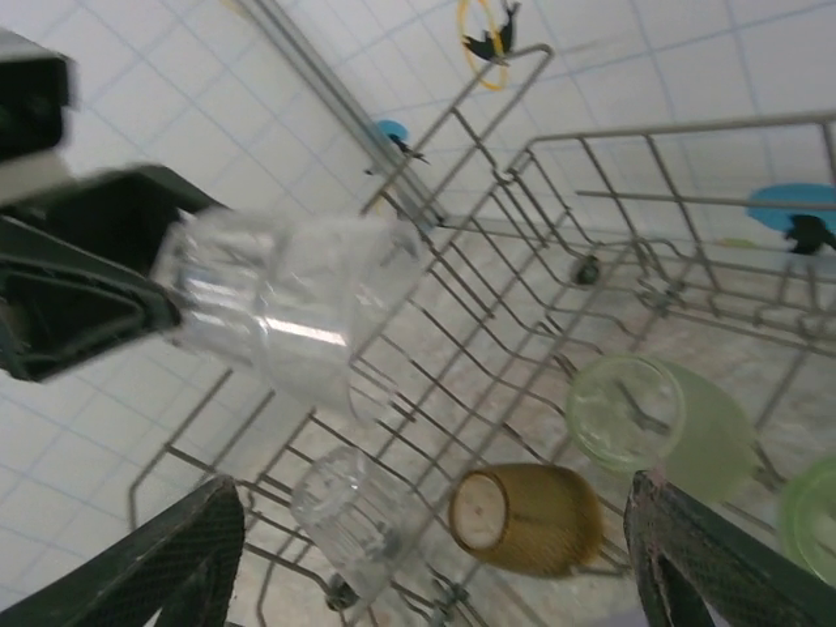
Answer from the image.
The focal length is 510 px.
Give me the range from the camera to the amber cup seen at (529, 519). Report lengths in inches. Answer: Approximately 11.7 inches
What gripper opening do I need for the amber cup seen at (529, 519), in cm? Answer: Approximately 6.5 centimetres
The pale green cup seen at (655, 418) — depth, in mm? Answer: Approximately 243 millimetres
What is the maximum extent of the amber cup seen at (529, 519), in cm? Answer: Approximately 9.8 centimetres
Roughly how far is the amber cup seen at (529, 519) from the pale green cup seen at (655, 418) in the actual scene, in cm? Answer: Approximately 10.1 centimetres
